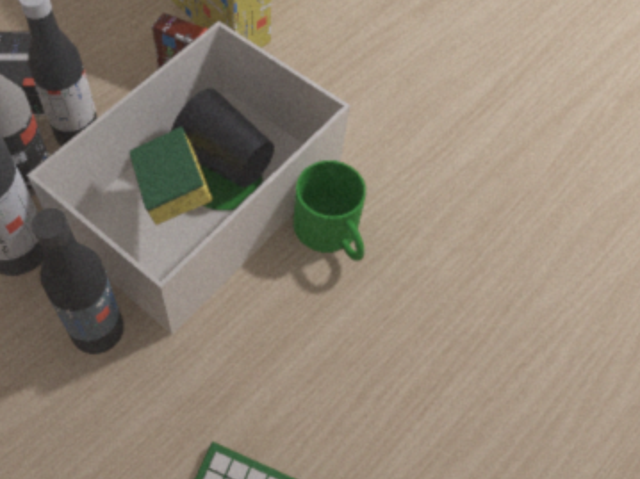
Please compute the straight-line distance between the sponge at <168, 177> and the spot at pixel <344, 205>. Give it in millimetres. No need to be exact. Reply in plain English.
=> About 227 millimetres.
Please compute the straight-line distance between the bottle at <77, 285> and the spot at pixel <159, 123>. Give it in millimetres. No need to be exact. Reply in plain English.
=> About 305 millimetres.
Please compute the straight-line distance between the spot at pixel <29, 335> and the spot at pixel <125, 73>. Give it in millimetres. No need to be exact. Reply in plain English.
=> About 389 millimetres.
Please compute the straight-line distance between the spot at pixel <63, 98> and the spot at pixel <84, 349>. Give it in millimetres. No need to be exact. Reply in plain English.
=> About 291 millimetres.
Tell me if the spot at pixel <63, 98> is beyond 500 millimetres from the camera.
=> Yes
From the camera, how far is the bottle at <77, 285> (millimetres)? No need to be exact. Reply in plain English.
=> 677 millimetres from the camera.
